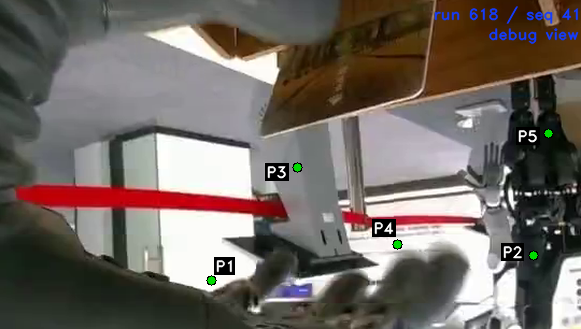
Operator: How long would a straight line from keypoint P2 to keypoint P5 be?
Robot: about 0.5 m
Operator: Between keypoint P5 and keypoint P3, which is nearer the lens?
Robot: keypoint P3
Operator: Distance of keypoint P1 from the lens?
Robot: about 3.6 m
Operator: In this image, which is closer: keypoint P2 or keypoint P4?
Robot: keypoint P2
